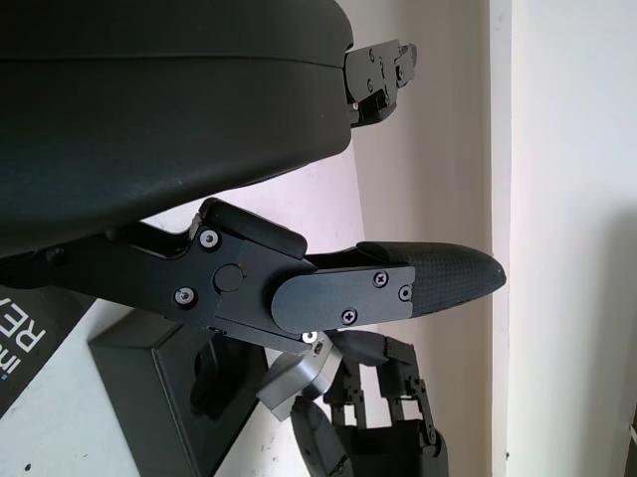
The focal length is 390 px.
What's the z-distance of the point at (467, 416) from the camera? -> 748 mm
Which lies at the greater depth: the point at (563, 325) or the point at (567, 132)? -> The point at (563, 325)
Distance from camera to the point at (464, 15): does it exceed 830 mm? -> No
